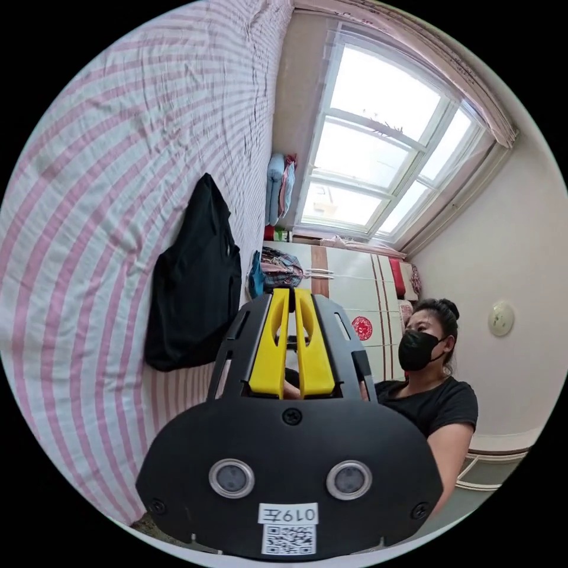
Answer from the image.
Input: From the camera's point of view, is the surface at (342, 158) or the surface at (255, 210) farther away?
Output: the surface at (342, 158)
Input: What's the camera depth reading for the surface at (183, 167)? (in cm)
Output: roughly 23.7 centimetres
Input: Distance of the surface at (147, 374) from the lens? (in cm)
Output: roughly 18.9 centimetres
Input: Which of these two is further from the camera: the surface at (193, 194), the surface at (321, 196)?
Output: the surface at (321, 196)
